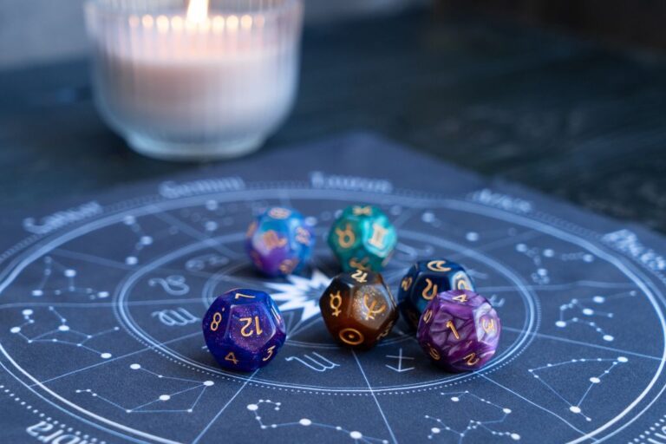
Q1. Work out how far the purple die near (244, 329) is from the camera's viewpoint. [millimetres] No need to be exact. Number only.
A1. 348

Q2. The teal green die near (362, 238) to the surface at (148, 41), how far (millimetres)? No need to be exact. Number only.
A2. 117

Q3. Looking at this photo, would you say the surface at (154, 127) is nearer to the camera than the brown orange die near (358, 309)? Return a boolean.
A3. false

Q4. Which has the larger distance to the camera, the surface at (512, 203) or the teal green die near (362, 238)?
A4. surface at (512, 203)

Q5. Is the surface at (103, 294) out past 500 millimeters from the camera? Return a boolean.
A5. false

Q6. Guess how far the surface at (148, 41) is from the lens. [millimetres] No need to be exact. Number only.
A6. 469

